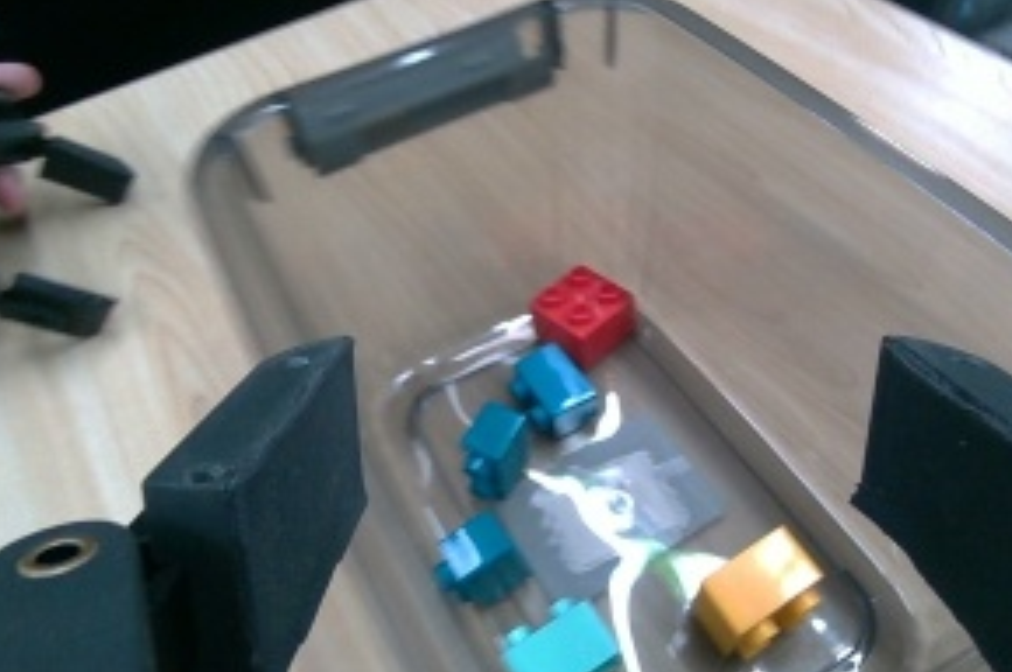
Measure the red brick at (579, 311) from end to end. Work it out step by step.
Actual span ≈ 3.7 cm
Opposite edges: (553, 285), (617, 349)
Span in the image = √((617 - 553)² + (349 - 285)²) = 91 px
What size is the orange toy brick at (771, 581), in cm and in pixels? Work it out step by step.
Actual span ≈ 3.9 cm
Opposite edges: (709, 636), (806, 551)
Span in the image = √((806 - 709)² + (636 - 551)²) = 129 px
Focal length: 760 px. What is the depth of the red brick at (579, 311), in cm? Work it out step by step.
Depth = focal length · actual span / span in the image = 760 · 3.7 / 91 = 30.9 cm
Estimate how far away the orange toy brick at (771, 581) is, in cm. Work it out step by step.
Depth = focal length · actual span / span in the image = 760 · 3.9 / 129 = 23.0 cm
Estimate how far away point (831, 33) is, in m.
0.471
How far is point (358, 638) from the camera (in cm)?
25.3
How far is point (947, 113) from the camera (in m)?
0.416
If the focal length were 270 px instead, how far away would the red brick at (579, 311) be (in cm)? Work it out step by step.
Depth = focal length · actual span / span in the image = 270 · 3.7 / 91 = 11.0 cm
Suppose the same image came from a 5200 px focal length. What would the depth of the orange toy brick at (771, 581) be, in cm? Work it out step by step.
Depth = focal length · actual span / span in the image = 5200 · 3.9 / 129 = 157.2 cm
